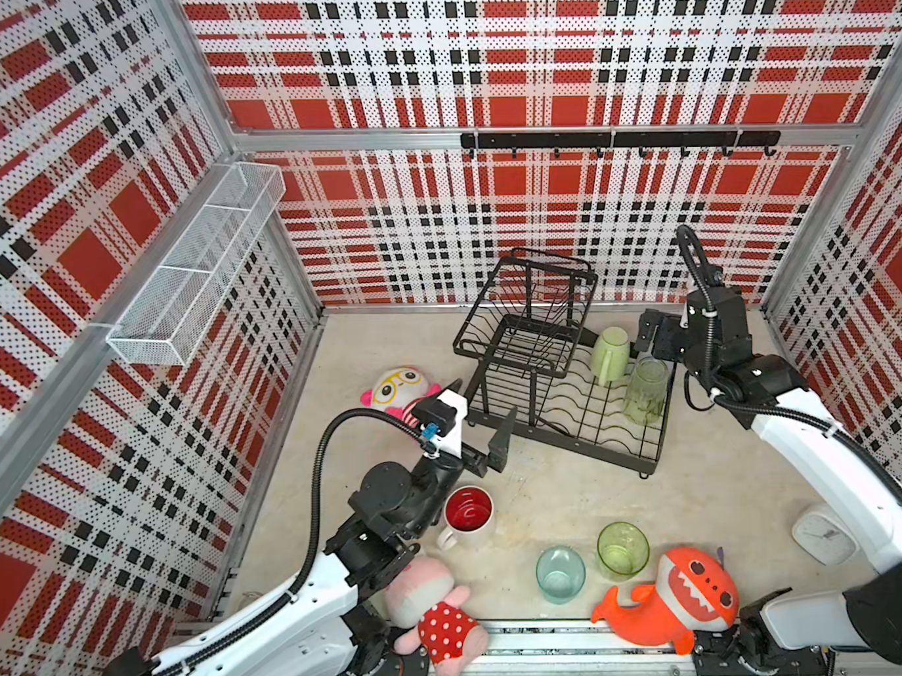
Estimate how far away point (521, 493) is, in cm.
92.0
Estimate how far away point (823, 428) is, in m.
0.483
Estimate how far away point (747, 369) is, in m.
0.547
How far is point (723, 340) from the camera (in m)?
0.569
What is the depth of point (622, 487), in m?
0.931
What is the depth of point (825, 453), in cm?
47.5
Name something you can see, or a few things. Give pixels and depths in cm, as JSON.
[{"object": "black wire dish rack", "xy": [532, 377], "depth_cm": 82.3}]
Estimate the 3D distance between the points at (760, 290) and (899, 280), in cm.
37.4
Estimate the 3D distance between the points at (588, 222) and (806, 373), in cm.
62.3
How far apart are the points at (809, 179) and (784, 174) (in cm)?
5.9
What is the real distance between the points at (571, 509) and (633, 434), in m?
0.203
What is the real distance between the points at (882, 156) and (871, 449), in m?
0.553
